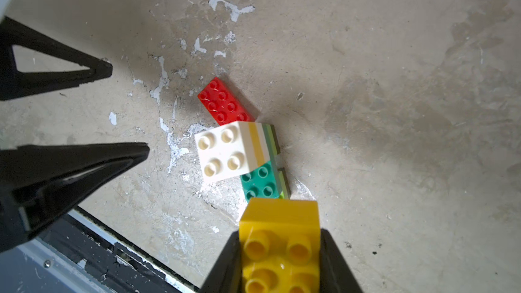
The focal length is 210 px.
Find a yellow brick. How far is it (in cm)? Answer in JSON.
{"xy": [279, 224], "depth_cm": 7.9}
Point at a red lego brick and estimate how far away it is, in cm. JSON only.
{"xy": [220, 102], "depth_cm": 23.7}
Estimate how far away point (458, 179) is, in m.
0.211
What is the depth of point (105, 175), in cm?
15.3
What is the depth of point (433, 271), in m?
0.212
